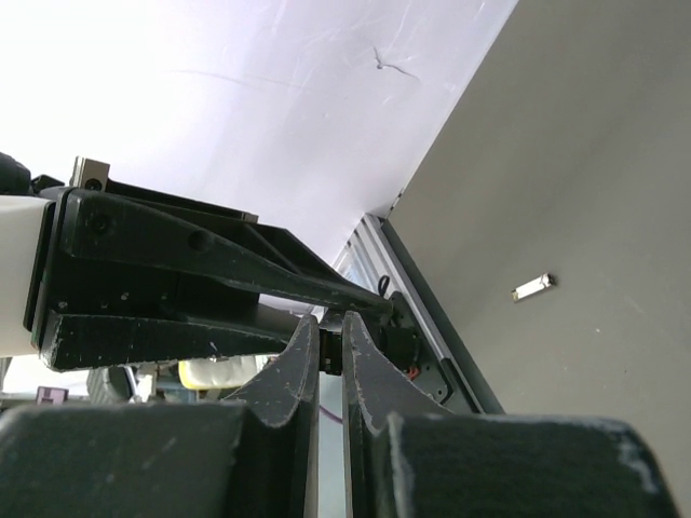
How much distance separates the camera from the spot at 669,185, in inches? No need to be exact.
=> Roughly 15 in
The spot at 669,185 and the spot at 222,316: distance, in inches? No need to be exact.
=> Roughly 16 in
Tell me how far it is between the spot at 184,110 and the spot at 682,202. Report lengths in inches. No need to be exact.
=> Roughly 25 in
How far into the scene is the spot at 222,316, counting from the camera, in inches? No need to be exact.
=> Roughly 7 in
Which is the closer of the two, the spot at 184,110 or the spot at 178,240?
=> The spot at 178,240
